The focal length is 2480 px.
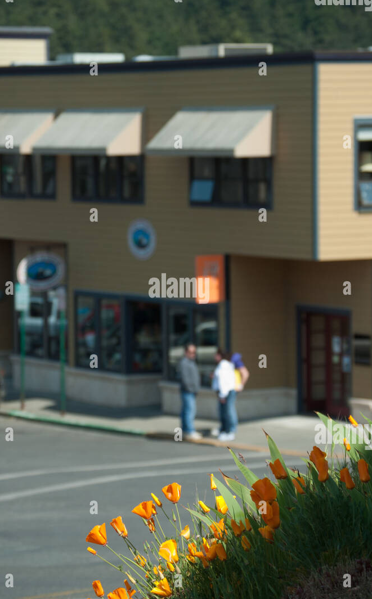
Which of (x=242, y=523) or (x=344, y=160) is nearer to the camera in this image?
(x=242, y=523)

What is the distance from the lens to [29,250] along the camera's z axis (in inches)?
2511

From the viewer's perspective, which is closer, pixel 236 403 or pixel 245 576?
pixel 245 576

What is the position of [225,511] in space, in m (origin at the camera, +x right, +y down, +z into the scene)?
(0.20, 1.04, 12.15)

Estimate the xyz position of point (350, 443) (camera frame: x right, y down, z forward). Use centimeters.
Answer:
(86, 75, 1300)

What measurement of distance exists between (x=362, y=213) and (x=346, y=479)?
36.8 meters

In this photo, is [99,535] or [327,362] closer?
[99,535]

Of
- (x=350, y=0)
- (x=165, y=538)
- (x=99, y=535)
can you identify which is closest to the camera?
(x=99, y=535)

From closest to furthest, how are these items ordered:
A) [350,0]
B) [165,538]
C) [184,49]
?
[165,538], [350,0], [184,49]

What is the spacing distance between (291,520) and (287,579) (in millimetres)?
488

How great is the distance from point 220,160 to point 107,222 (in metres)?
6.51

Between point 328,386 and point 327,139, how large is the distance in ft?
23.6

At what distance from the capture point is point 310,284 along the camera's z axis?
5176cm

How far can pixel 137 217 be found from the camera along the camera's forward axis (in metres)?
55.6

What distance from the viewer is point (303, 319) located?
52630 millimetres

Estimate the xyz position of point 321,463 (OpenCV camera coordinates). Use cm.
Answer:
(61, 74, 1115)

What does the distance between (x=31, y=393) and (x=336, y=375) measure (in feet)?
43.3

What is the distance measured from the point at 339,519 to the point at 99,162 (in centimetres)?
4670

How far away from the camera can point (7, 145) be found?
6011 cm

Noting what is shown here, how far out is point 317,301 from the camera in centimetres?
5145

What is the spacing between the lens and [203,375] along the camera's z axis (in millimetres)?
53586

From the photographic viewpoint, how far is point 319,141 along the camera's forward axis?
4665cm

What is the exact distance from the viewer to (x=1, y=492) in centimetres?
3841
